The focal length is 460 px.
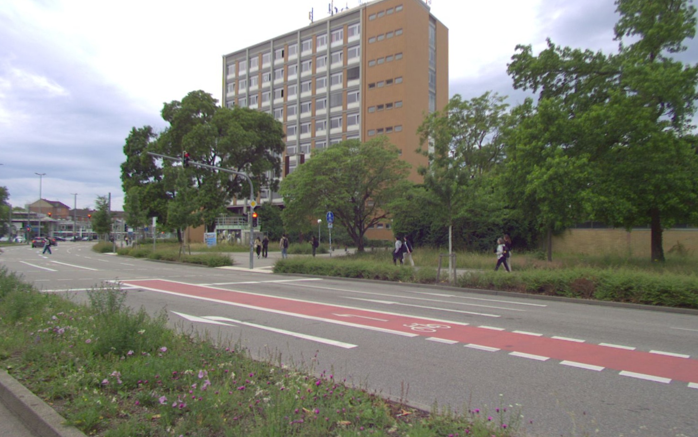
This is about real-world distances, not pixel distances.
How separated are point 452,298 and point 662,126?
12879 mm

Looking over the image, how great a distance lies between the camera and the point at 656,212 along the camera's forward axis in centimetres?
2317

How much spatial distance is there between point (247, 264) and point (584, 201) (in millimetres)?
19492

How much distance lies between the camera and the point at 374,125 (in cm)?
7238

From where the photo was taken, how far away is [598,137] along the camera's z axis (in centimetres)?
2201

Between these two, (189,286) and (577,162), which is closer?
(189,286)

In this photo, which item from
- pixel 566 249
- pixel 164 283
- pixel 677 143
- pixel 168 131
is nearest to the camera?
pixel 164 283

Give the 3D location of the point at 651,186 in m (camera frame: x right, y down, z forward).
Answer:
(13.00, -1.31, 20.05)

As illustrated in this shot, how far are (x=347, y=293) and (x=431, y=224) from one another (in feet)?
74.8

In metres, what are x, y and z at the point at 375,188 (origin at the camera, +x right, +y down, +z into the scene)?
(1.73, -1.91, 30.09)

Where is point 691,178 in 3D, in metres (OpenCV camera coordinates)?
(14.68, -1.65, 19.99)

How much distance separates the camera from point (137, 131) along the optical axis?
60.8 m

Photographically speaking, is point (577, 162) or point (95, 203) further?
point (95, 203)

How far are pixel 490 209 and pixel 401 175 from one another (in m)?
8.64

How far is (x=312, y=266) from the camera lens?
21640mm

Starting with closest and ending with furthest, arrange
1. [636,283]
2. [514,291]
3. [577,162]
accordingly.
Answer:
[636,283]
[514,291]
[577,162]

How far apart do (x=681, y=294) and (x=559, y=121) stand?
10390mm

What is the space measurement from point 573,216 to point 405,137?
49.8 m

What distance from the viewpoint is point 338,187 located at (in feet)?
109

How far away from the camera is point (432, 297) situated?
13766 mm

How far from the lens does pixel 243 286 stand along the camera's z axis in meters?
16.2

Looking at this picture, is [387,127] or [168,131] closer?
[168,131]

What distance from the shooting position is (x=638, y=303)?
41.2 feet
